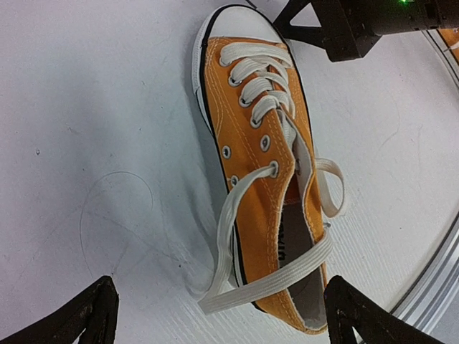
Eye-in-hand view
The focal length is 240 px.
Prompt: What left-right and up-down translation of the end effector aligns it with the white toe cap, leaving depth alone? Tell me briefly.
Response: You'd go 1.2 cm to the right and 11.7 cm up.

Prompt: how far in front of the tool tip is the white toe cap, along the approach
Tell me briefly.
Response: Around 13.4 cm forward.

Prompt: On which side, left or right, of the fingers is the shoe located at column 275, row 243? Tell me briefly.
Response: Easy: right.

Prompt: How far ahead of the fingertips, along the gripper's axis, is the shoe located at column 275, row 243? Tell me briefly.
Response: 3.4 cm.

